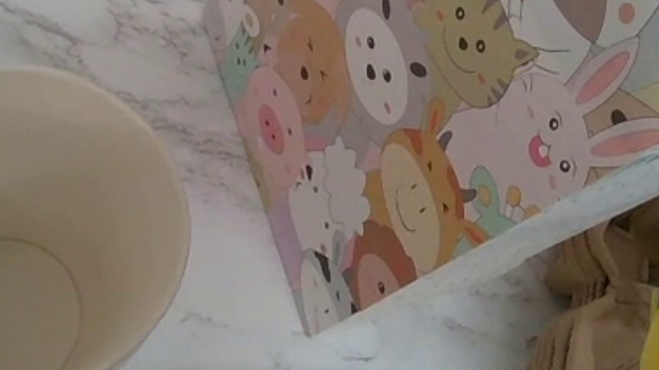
left or right to line up w/ the bag at (465, 28)?
=> right
How far does the hand need to go straight ahead to be even with the bag at (465, 28)?
=> about 15.0 centimetres
